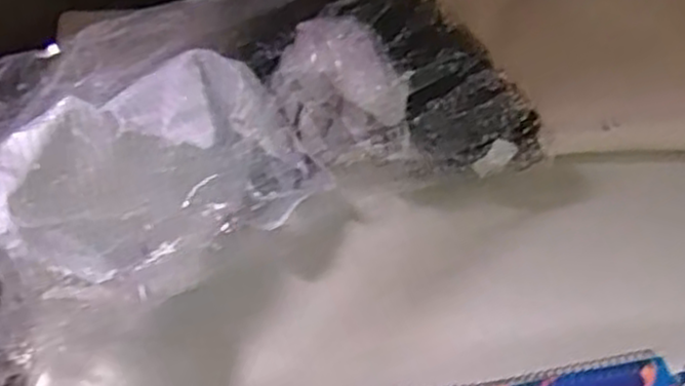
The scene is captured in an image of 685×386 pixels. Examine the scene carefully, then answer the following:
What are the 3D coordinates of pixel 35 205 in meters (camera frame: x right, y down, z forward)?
(-0.163, 0.007, 0.400)

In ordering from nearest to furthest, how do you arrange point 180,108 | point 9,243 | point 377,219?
1. point 9,243
2. point 180,108
3. point 377,219

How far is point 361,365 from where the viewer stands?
50.6cm

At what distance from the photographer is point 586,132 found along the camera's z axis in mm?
610

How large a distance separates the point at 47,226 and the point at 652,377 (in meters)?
0.382

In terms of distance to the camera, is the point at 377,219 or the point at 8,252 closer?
the point at 8,252

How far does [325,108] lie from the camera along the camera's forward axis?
56.5 centimetres

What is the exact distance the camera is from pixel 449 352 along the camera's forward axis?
1.678 feet

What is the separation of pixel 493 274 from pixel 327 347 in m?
0.136

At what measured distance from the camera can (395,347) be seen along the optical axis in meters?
0.514

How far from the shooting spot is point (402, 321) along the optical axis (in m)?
0.528

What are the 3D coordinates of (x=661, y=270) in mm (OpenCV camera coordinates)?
(235, 58, 569)

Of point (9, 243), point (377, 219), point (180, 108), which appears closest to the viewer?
point (9, 243)

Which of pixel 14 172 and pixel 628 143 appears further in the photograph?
pixel 628 143

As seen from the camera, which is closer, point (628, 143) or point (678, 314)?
point (678, 314)

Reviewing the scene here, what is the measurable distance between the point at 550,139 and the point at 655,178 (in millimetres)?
97

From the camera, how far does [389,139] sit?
54.7 centimetres

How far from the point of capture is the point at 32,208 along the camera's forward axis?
0.399 meters

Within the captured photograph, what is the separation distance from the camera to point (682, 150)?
24.63 inches

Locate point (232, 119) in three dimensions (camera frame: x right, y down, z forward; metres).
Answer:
(-0.076, -0.049, 0.525)

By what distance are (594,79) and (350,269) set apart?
269 mm

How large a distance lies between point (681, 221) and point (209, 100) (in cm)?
37.0

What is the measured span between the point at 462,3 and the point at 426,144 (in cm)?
19.9
